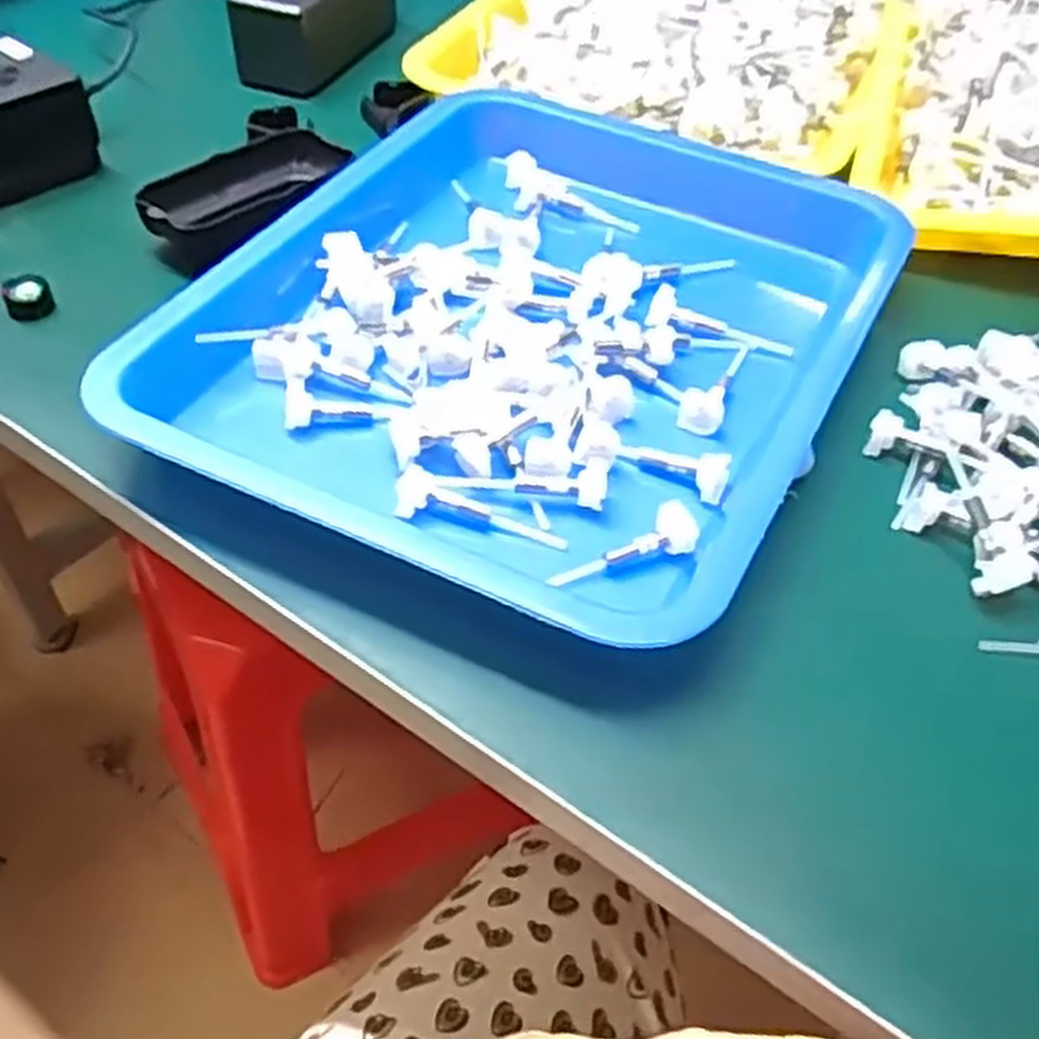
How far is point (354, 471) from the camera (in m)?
0.420
